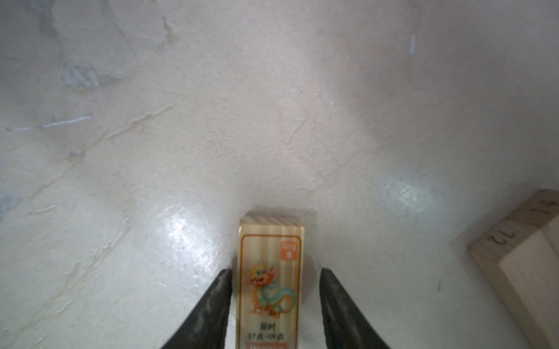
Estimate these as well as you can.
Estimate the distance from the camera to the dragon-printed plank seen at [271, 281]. 8.4 cm
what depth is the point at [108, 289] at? 9.9 cm
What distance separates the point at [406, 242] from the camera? 10.3 cm
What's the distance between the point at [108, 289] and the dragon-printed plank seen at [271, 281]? 8.5 cm
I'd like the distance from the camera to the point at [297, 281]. 8.5 cm
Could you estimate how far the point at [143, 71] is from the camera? 9.4 cm
